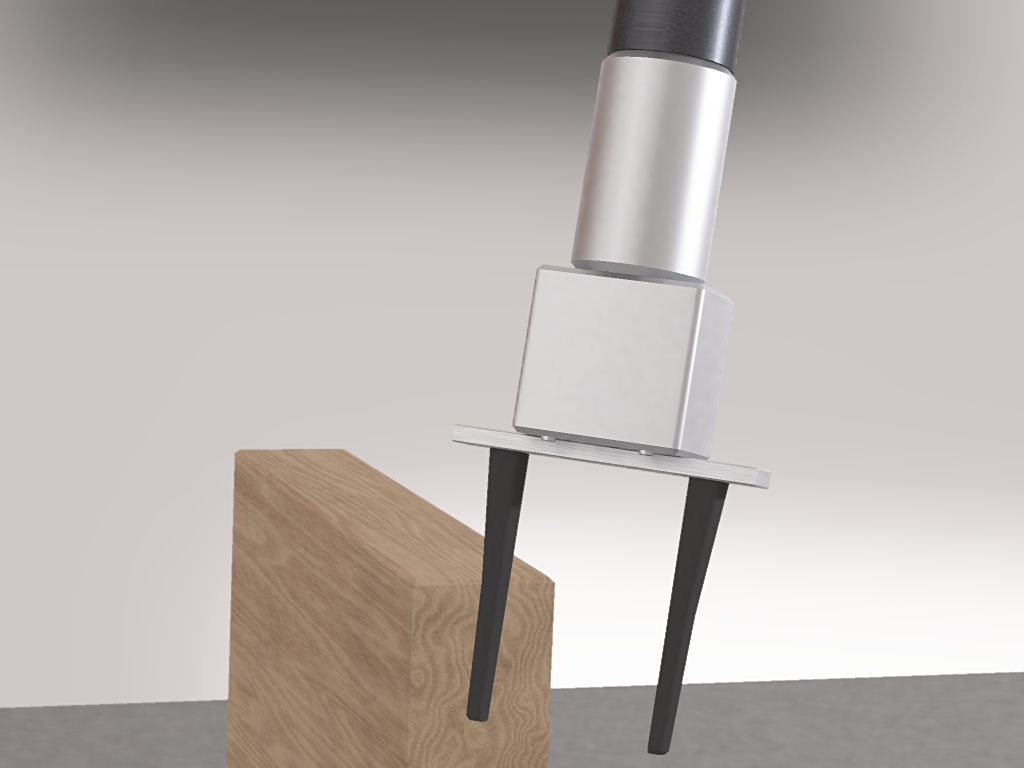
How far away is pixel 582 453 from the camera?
891mm

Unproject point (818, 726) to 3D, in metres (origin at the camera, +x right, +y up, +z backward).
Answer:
(0.627, -0.701, -5.538)

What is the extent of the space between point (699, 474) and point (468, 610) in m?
1.13

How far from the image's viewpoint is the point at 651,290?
2.878ft

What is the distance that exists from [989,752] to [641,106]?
183.64 inches

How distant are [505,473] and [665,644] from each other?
7.9 cm

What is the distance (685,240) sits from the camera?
882mm

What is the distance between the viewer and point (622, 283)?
881 mm

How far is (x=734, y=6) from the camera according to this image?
0.89 meters

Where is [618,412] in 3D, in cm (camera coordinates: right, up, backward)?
(3.5, -0.9, -87.7)

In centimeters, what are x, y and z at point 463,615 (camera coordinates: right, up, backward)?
(-3.6, -17.0, -199.0)

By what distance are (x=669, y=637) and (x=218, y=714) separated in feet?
15.24

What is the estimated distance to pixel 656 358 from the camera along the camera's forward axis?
0.87 meters

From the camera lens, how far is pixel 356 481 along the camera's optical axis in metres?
2.41

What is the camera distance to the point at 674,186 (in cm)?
88.0

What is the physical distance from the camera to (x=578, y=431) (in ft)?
2.89

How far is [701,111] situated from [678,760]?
4427 mm
